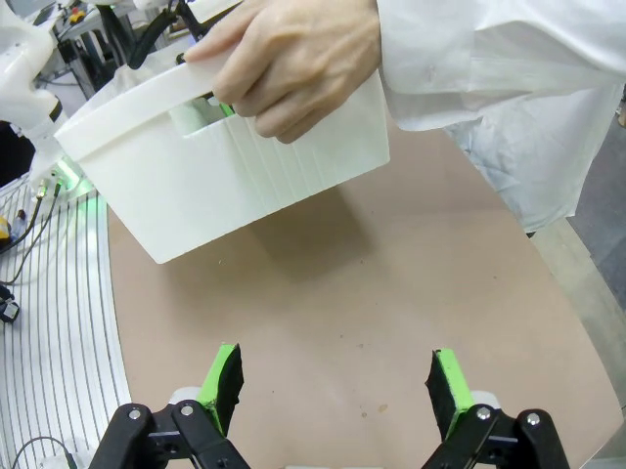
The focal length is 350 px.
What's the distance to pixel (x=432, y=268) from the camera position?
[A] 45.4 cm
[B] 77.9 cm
[A]
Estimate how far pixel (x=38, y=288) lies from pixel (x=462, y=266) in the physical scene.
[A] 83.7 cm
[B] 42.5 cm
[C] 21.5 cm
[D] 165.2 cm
[A]
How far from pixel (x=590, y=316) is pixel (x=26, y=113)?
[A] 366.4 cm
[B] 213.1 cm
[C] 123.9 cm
[B]
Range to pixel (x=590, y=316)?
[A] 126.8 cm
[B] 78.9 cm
[A]
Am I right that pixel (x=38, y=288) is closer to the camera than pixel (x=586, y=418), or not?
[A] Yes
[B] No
[B]
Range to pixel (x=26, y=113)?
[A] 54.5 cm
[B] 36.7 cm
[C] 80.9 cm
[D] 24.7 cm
[A]
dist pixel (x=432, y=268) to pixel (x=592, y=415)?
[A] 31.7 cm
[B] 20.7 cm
[A]
